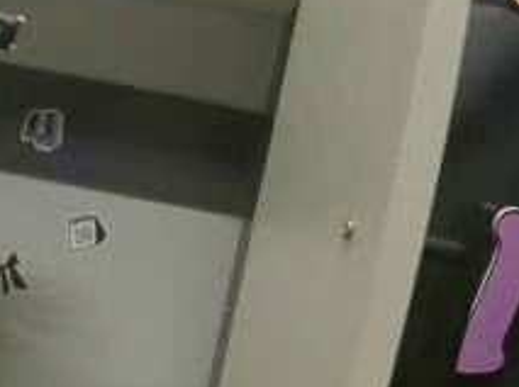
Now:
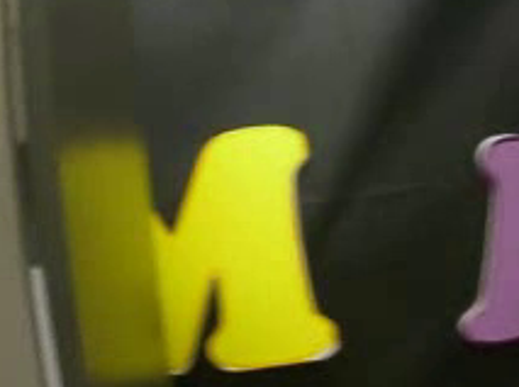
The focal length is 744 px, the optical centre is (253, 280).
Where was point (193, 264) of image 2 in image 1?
hidden
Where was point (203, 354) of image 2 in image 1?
hidden
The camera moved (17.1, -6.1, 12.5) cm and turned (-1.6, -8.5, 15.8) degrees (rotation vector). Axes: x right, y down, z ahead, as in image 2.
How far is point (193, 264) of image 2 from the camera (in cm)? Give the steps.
Match in image 1: hidden, so can't triangulate
Depth ≈ 80.3 cm
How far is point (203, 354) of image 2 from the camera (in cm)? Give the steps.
Match in image 1: hidden, so can't triangulate
Depth ≈ 82.1 cm
